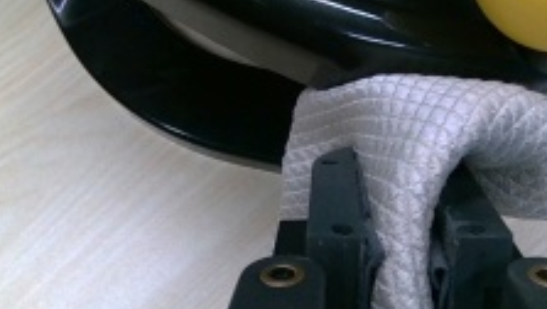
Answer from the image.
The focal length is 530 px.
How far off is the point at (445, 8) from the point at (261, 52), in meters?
Roughly 0.037 meters.
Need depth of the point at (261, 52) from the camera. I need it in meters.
Roughly 0.107 meters.
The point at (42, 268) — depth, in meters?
Roughly 0.225 meters.
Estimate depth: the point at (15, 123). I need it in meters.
Roughly 0.251 meters.
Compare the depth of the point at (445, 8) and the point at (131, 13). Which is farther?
The point at (131, 13).
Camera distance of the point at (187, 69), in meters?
Roughly 0.231 meters.
